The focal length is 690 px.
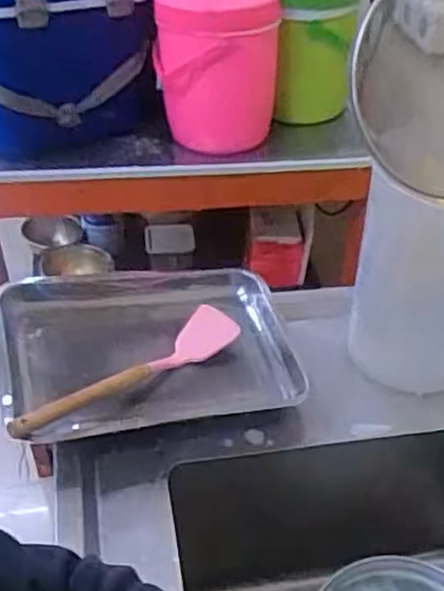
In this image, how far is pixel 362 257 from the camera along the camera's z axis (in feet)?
2.663

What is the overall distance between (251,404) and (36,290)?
307 millimetres

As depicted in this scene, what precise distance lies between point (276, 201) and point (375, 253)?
0.557 metres

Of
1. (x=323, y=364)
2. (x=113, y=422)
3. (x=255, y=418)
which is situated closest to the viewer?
(x=113, y=422)

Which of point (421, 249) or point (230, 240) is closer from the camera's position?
point (421, 249)

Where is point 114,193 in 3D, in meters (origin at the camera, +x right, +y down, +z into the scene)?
(-0.190, -0.178, 1.277)

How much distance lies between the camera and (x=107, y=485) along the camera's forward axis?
74.6 cm

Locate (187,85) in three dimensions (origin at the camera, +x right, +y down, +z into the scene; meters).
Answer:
(-0.058, -0.361, 1.265)

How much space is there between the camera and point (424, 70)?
1428 mm

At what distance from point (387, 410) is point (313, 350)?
0.139 metres

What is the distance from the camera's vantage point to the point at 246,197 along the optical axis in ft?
4.401

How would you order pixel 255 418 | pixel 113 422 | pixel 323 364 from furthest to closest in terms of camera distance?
1. pixel 323 364
2. pixel 255 418
3. pixel 113 422

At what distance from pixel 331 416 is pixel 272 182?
58.6cm

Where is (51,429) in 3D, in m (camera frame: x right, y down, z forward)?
(-0.174, 0.138, 0.705)

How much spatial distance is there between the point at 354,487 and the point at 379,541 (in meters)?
0.151

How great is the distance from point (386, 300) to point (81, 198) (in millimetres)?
639

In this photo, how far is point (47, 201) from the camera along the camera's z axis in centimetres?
123.9

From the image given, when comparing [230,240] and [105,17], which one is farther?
[230,240]

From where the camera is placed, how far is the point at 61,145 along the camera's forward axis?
1250 millimetres

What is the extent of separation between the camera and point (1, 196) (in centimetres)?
124.0

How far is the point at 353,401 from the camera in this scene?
869 mm

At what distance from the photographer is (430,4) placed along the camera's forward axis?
1280mm

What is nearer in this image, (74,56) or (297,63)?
(74,56)
